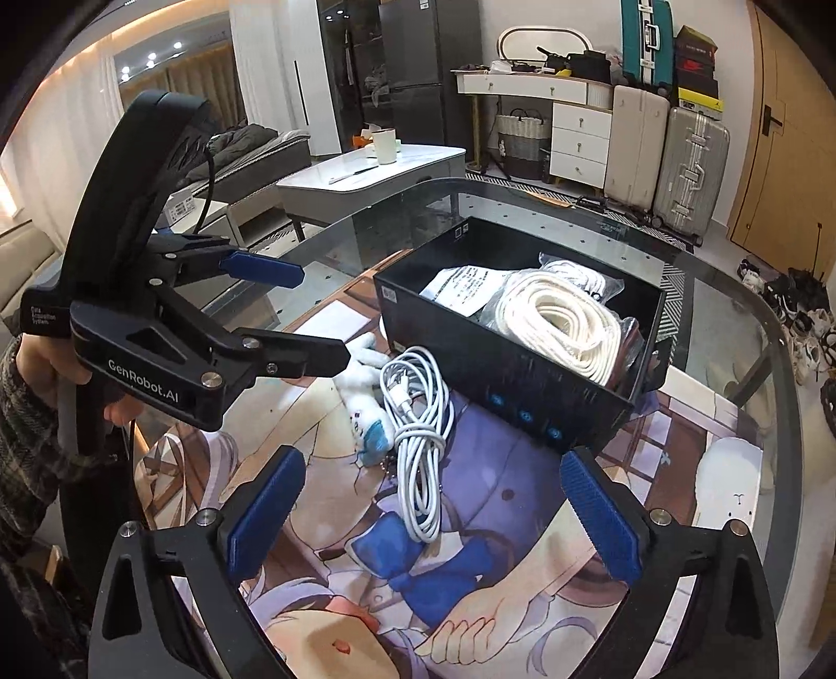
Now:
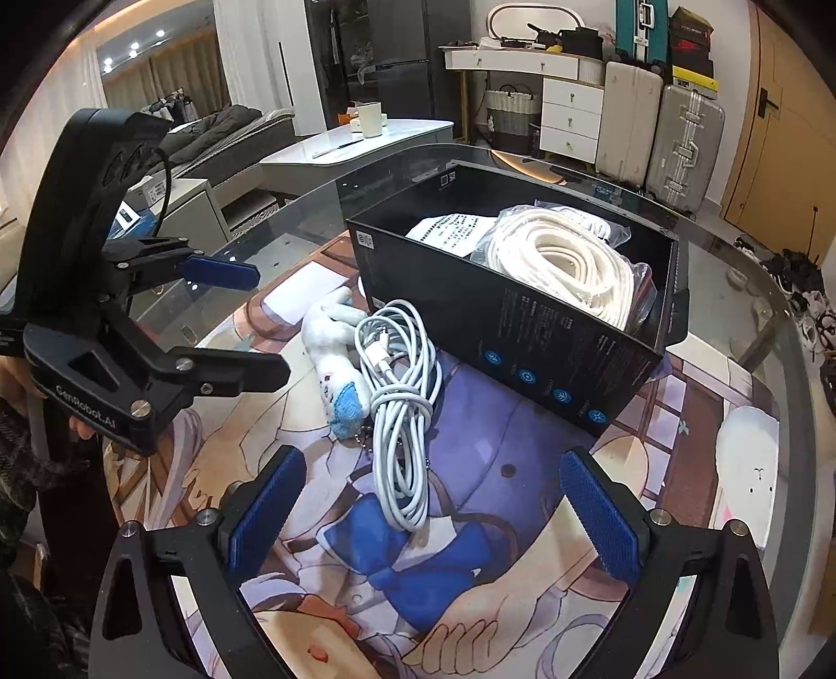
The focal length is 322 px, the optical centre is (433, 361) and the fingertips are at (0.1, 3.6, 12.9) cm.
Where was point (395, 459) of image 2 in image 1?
[415, 484]
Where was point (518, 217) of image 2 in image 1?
[522, 279]
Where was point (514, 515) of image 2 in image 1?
[512, 532]
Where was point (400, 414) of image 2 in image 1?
[420, 447]
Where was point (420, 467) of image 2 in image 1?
[434, 491]
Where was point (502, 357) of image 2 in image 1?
[506, 400]
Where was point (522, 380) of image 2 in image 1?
[522, 419]
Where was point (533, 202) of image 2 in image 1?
[537, 254]
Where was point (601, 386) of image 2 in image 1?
[587, 426]
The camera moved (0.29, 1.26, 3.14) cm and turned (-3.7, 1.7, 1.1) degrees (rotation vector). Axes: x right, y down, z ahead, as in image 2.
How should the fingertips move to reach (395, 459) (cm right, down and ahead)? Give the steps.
Same point in image 1: (415, 484)
Lens distortion: small
Without the rotation = (415, 484) rotated by (3.7, -1.7, -1.1) degrees = (408, 461)
Disparity in x = 408 - 395 = 13 px
Pixels from centre = 408 - 433 = -25 px
Depth = (focal length * move right - pixels from centre * move ahead) / disparity = (322 * 0.29 - (-25) * 3.14) / 13 = (93.38 - (-78.5)) / 13 = 171.88 / 13 = 13.2 cm
Right of the camera ~ -1.6 cm
Down from the camera ~ 4.2 cm
From the fingertips = (right, down, depth) - fingertips = (-1.6, 4.2, 13.2) - (0.1, 3.6, 12.9) = (-1.7, 0.6, 0.3) cm
Would the fingertips close on that exact spot? yes
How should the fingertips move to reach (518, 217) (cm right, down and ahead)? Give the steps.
Same point in image 1: (522, 279)
Lens distortion: too large to triangulate
Depth by eye ~ 15.2 cm
Right of the camera ~ 4.4 cm
Down from the camera ~ -7.6 cm
From the fingertips = (right, down, depth) - fingertips = (4.4, -7.6, 15.2) - (0.1, 3.6, 12.9) = (4.3, -11.2, 2.3) cm
Would the fingertips close on that exact spot? no
